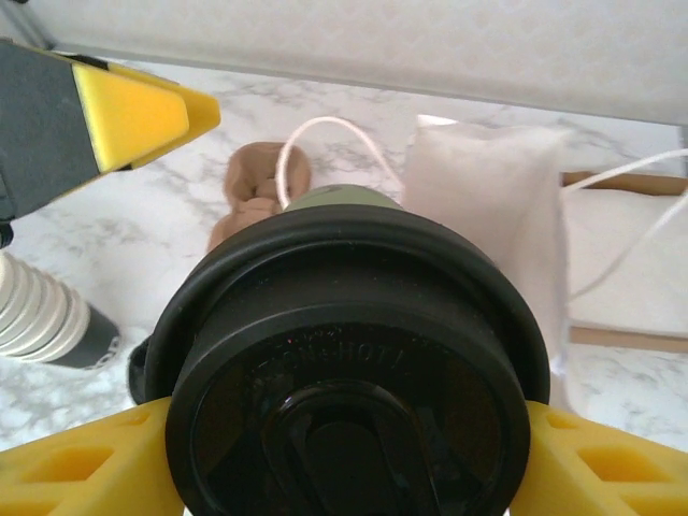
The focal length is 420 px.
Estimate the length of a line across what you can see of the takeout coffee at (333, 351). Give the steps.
Physical size ≈ 8.3 cm
Endpoints: (146, 351), (545, 351)
Size in pixels = 545 − 146 = 399 px
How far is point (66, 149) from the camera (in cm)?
14.3
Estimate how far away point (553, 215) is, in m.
0.317
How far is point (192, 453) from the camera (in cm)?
7.7
